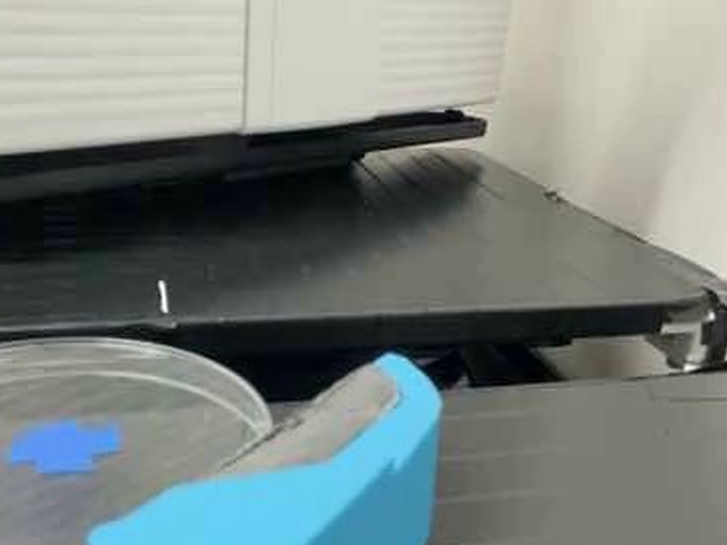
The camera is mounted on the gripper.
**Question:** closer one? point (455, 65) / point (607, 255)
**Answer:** point (607, 255)

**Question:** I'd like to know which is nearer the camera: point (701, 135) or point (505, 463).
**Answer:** point (505, 463)

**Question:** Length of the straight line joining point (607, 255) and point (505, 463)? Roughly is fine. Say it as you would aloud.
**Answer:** seven inches

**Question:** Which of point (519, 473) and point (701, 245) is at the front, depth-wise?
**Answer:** point (519, 473)

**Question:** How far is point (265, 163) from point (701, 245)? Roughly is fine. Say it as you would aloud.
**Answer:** eight inches

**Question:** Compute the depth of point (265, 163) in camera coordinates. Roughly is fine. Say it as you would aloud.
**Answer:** fifteen inches

